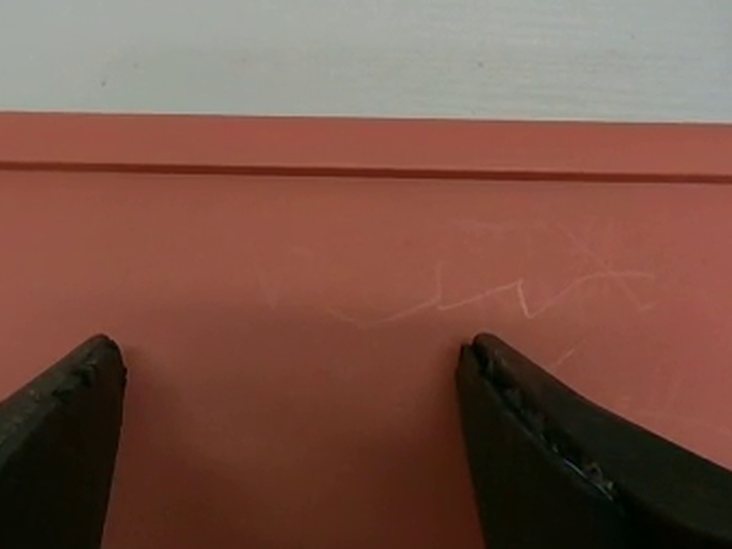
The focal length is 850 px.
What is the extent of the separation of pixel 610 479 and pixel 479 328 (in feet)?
0.221

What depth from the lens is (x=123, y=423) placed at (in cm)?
15.3

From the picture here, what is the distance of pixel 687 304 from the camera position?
0.156 metres

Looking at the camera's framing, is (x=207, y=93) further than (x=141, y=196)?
Yes

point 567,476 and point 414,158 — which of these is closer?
point 567,476

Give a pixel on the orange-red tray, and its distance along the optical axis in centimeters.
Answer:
(399, 261), 15.7 centimeters

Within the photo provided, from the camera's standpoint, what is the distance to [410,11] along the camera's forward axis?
0.322 m

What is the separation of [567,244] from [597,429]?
0.061 metres

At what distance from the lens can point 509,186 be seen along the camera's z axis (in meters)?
0.159

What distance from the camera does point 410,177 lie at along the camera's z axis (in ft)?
0.524

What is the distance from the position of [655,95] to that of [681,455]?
0.242m

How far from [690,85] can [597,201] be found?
179mm

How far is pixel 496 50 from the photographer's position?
318 millimetres

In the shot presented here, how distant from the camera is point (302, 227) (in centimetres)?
15.9

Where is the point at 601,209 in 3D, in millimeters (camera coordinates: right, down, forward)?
(43, -12, 158)

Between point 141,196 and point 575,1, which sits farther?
point 575,1

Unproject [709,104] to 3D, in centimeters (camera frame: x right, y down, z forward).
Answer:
(12.3, -6.2, 31.0)

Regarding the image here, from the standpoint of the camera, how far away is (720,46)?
0.314 m
